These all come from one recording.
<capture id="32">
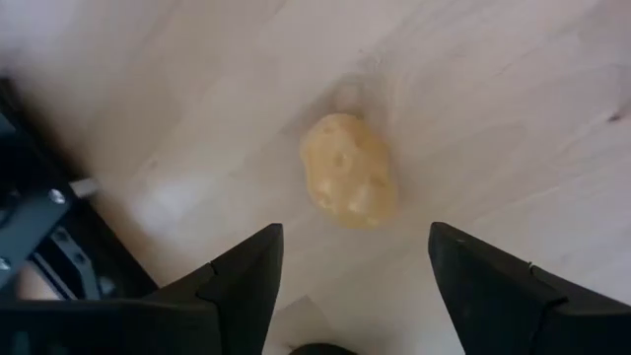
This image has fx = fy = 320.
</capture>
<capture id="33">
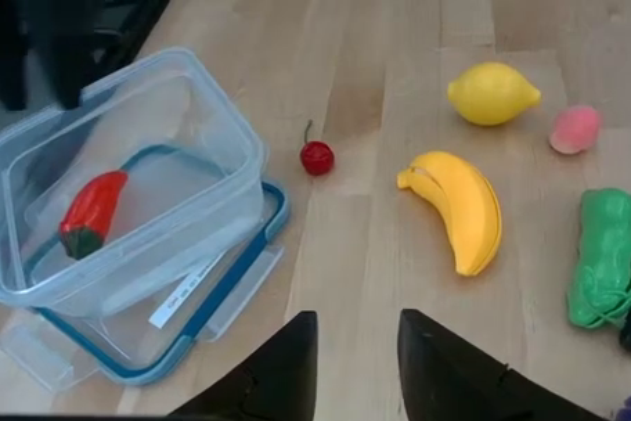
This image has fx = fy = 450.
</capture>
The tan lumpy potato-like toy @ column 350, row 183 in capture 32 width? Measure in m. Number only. 0.042
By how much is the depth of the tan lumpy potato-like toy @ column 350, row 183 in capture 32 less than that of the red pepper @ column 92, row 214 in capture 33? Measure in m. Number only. 0.174
